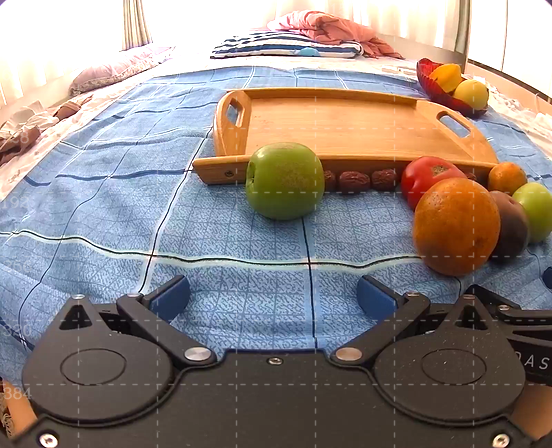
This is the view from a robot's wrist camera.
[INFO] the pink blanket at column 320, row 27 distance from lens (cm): 92.5
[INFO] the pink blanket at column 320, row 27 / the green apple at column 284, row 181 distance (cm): 115.2
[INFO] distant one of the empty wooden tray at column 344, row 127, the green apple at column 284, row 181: empty wooden tray
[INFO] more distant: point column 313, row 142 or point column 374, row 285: point column 313, row 142
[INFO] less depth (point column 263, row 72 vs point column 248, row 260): point column 248, row 260
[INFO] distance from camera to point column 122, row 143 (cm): 31.4
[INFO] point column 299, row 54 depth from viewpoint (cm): 96.4
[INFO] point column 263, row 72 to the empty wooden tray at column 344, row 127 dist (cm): 38.4
